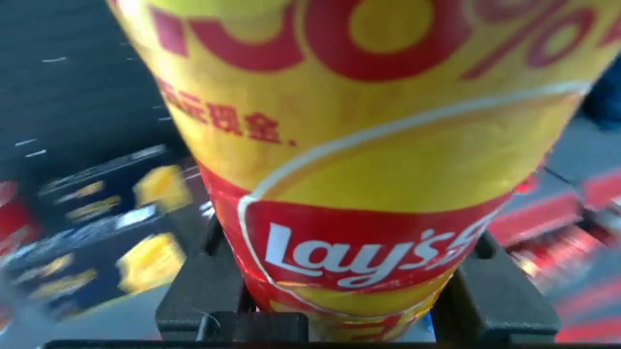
Prompt: Could you estimate how much farther the point at (561, 165) is from the camera than the point at (266, 266)? [mm] Digits only.
Response: 421

Prompt: Find the distance between the point at (583, 217) and the camera. [mm] Digits only.
Response: 459

Prompt: Which sits further from the lens, the point at (83, 213) or the point at (81, 307)?
Response: point at (83, 213)

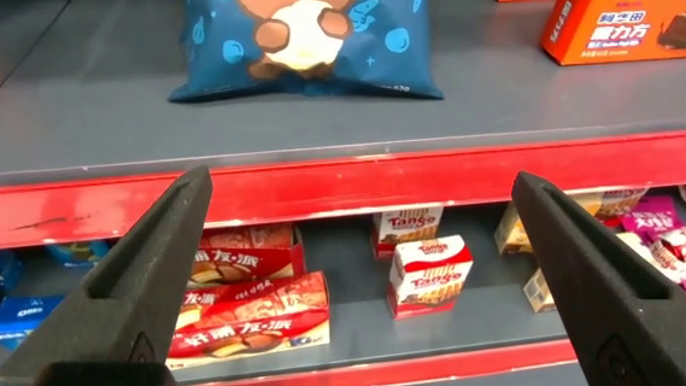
Prompt: Could you estimate how much farther the point at (358, 341) is from the camera than the point at (185, 135)? [mm] Digits only.
Response: 322

Prompt: Find the distance between the point at (362, 12) and the camera. [mm] Digits only.
Response: 268

Prompt: Which sits further from the lens, the point at (450, 66) or the point at (370, 368)?
Response: point at (370, 368)

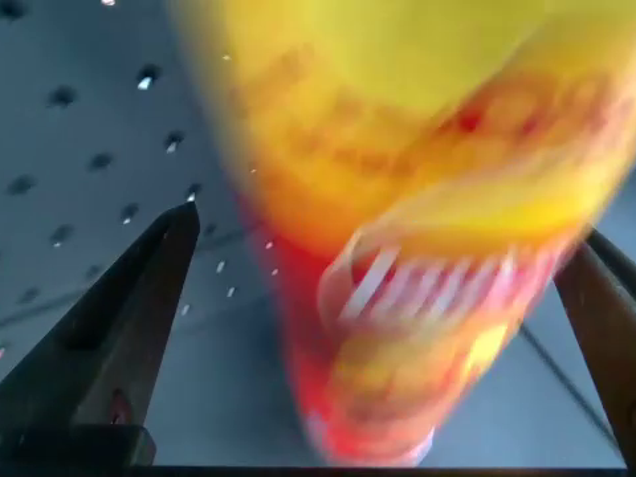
Prompt: Could you estimate how much farther the point at (21, 54) is from the camera than the point at (96, 402)? [mm] Digits only.
Response: 52

Prompt: Find the distance between the point at (619, 395) and the camera. [mm] Digits only.
Response: 87

Prompt: Which sits further from the lens, the point at (204, 134) or the point at (105, 387)?
Response: point at (204, 134)

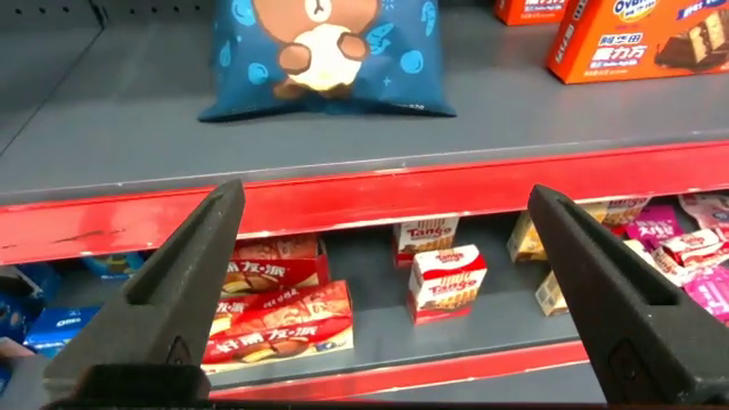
Prompt: Could you estimate how much farther the point at (573, 23) is from the camera than the point at (191, 188)? [mm] Digits only.
Response: 63

Prompt: Find the distance between the point at (223, 154) and the camera. [mm] Digits only.
Response: 275

Prompt: Which sits further from the lens, the point at (513, 301) or the point at (662, 134)?
Response: point at (513, 301)

